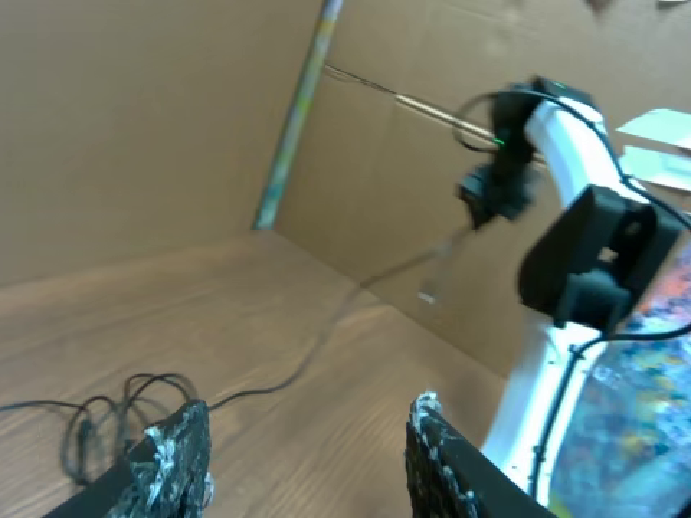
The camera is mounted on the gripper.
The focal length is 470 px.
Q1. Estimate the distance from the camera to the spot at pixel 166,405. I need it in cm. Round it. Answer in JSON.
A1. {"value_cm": 64}

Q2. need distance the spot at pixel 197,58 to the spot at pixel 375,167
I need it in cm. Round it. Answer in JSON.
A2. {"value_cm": 45}

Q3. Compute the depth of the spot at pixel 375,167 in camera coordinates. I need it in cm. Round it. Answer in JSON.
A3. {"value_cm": 108}

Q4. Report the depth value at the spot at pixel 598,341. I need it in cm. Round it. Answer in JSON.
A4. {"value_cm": 45}

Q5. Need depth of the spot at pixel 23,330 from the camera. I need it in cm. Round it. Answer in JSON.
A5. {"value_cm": 66}

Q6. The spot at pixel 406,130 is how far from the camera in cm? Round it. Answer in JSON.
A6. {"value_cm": 102}

